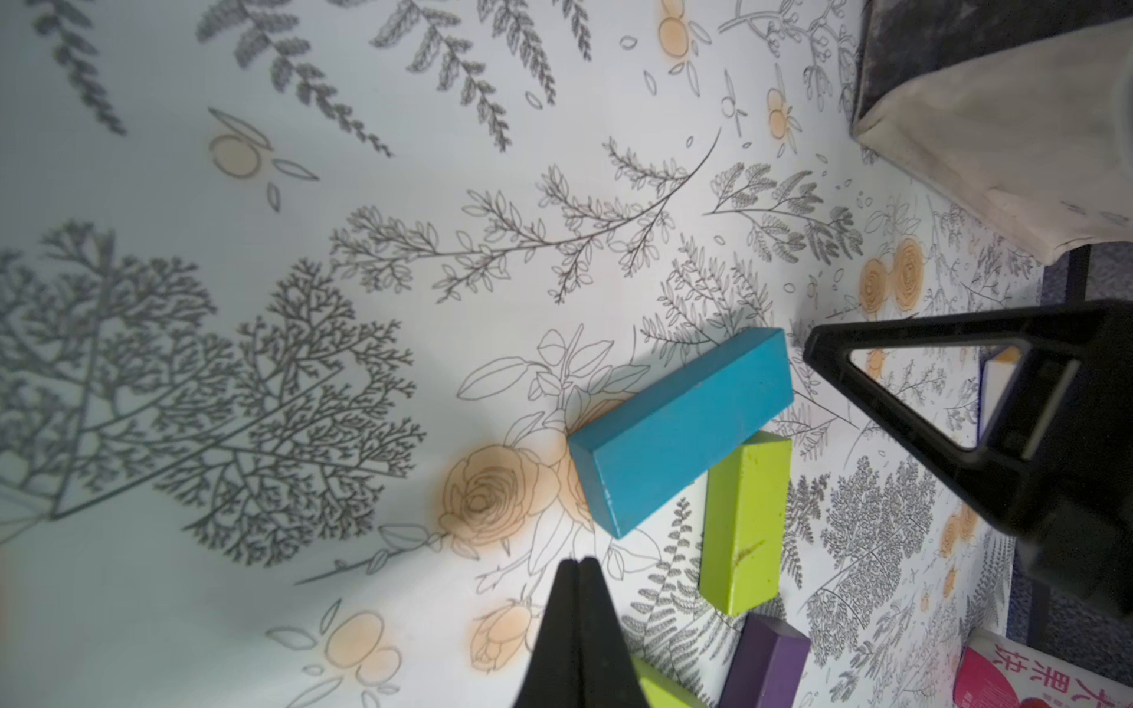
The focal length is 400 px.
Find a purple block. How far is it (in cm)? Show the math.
Location: (773, 650)
Edges: (733, 658), (800, 679)
Size in the image = √((800 − 733)² + (679 − 658)²) = 70 px
Physical size ≈ 3.0 cm
Distance = focal length × physical size / size in the image = 400 × 3.0 / 70 = 17.1 cm
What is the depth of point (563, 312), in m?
0.116
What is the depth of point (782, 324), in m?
0.170
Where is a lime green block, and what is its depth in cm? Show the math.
Location: (749, 480)
Edges: (737, 614), (752, 436)
Size in the image = √((752 − 737)² + (614 − 436)²) = 179 px
Physical size ≈ 6.2 cm
Distance = focal length × physical size / size in the image = 400 × 6.2 / 179 = 13.9 cm
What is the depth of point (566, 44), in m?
0.109
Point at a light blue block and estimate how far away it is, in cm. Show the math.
Location: (651, 446)
Edges: (655, 382), (717, 462)
Size in the image = √((717 − 655)² + (462 − 382)²) = 101 px
Physical size ≈ 3.2 cm
Distance = focal length × physical size / size in the image = 400 × 3.2 / 101 = 12.7 cm
